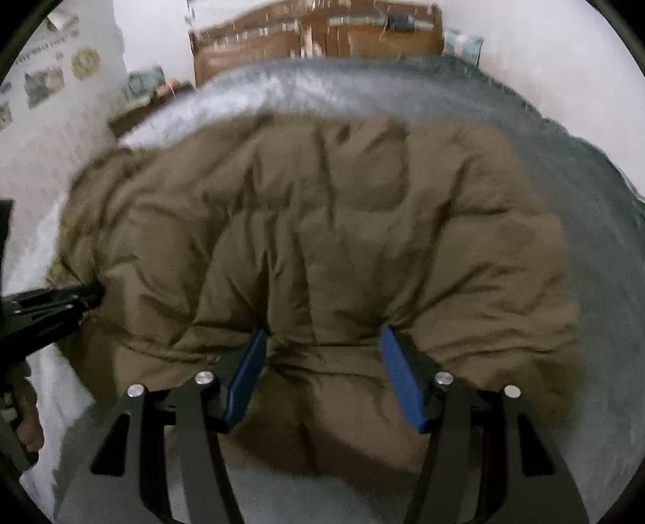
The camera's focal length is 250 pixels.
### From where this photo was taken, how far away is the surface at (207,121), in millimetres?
Around 574 millimetres.

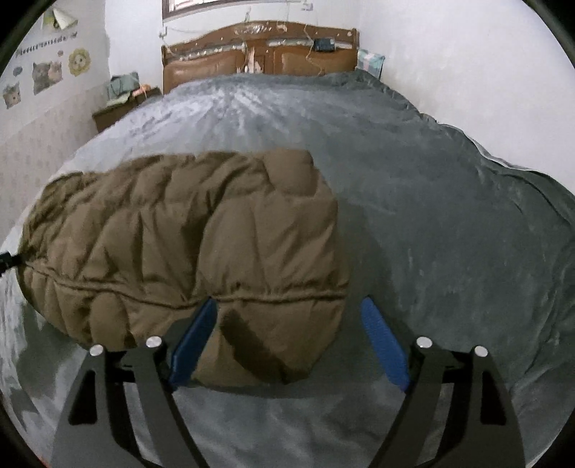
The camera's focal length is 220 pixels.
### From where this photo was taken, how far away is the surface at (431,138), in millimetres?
Around 582 millimetres.

